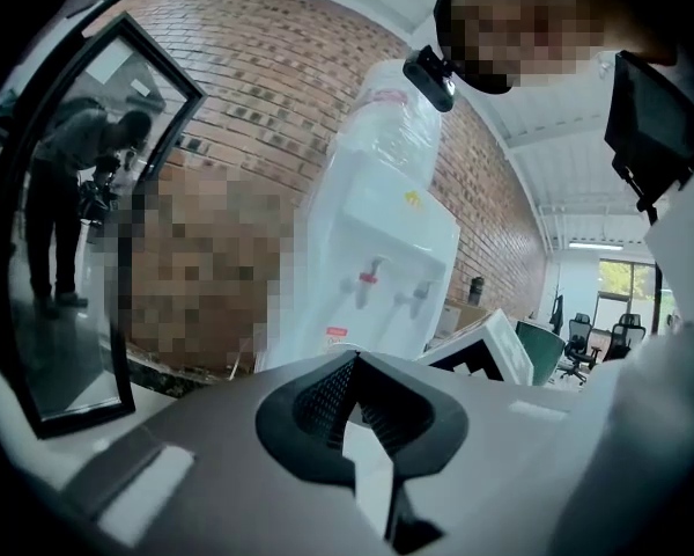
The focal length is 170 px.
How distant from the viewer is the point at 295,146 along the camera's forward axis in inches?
20.34

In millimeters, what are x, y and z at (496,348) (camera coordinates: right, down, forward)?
(86, 42, 79)

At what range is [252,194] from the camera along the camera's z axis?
1.620 ft

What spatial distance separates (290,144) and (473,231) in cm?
117.4

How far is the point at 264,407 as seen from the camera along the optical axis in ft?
0.177

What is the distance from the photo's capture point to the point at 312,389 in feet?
0.227

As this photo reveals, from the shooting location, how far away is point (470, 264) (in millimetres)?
1020

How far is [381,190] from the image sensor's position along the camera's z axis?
221mm

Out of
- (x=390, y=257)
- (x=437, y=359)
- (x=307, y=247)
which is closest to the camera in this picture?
(x=437, y=359)

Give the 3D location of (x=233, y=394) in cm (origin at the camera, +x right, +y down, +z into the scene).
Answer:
(-4.7, 4.9, 5.8)

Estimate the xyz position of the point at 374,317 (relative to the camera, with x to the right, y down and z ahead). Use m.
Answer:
(0.044, 0.065, 0.276)

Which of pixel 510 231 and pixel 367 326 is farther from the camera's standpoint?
pixel 510 231

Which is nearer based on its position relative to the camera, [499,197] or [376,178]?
[376,178]

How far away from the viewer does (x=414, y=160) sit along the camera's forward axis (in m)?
0.296

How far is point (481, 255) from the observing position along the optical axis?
1078 millimetres

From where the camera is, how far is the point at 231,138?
0.426 m

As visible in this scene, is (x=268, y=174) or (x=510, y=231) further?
(x=510, y=231)

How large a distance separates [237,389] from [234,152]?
67.8 centimetres

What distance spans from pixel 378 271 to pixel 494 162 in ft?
5.976

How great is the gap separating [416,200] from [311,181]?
450 millimetres

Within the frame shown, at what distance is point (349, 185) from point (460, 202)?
104.9 cm

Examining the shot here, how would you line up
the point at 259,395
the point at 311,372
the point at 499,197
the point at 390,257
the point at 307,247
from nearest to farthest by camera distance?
the point at 259,395 < the point at 311,372 < the point at 307,247 < the point at 390,257 < the point at 499,197

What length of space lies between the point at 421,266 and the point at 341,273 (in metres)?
0.140
